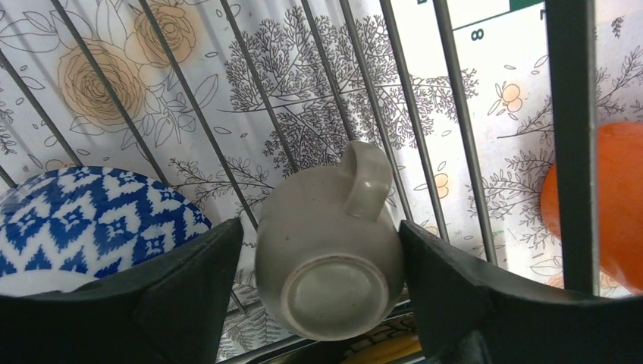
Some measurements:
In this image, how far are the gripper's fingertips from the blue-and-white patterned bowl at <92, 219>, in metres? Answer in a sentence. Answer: I'd put it at 0.09 m.
